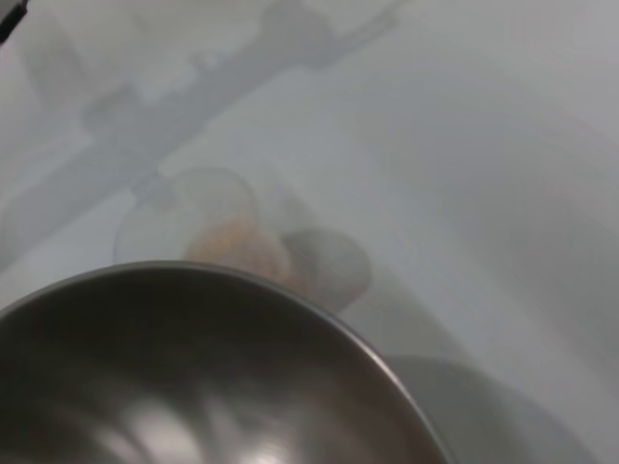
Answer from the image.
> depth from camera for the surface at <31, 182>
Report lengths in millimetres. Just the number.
491
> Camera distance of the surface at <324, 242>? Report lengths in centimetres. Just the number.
38.2
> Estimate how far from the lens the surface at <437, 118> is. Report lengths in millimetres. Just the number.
405
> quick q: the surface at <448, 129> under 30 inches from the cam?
Yes.
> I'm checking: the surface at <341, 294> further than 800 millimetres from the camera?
No.
